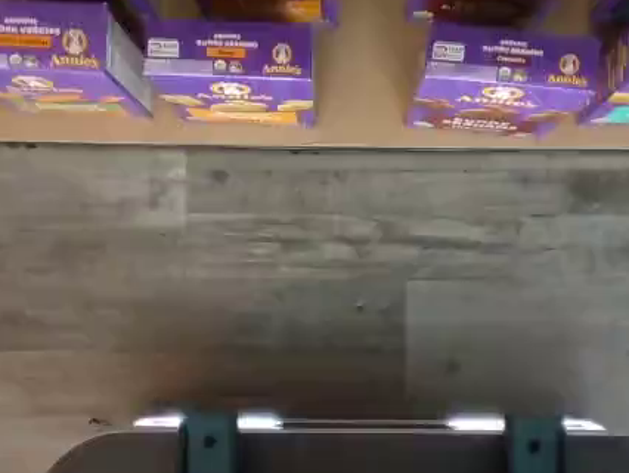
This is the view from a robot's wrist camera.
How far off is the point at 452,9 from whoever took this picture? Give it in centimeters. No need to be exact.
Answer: Around 88 centimeters.
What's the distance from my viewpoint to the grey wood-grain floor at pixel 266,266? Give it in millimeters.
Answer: It's about 1003 millimeters away.
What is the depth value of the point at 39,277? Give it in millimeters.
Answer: Depth: 1007 millimeters.
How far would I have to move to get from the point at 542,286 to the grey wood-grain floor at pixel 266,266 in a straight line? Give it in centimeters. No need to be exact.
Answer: Close to 31 centimeters.
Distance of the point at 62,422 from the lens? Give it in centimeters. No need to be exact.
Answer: Looks like 100 centimeters.
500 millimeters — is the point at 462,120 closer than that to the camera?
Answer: nope
